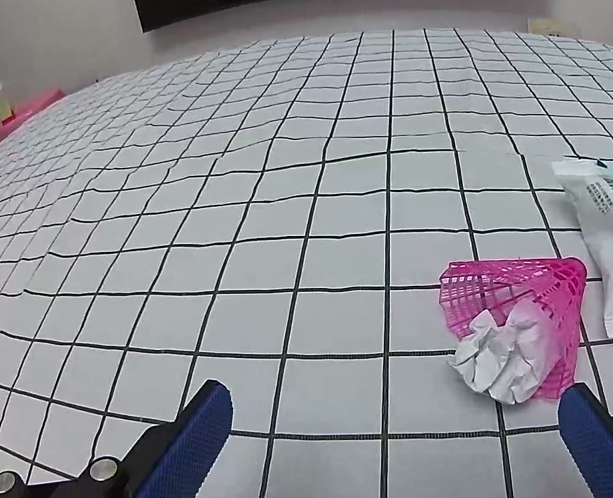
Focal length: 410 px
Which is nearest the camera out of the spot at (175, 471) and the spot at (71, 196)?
The spot at (175, 471) is the nearer one.
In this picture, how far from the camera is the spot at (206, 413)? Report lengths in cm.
Around 9.7 centimeters.
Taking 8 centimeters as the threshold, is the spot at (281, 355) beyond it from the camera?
Yes
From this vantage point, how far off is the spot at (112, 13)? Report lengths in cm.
Roughly 129.4 centimeters from the viewpoint.
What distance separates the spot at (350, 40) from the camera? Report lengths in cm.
Estimated at 53.5 centimeters.
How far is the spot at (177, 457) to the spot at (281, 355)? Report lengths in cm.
Straight line: 10.5 centimeters.
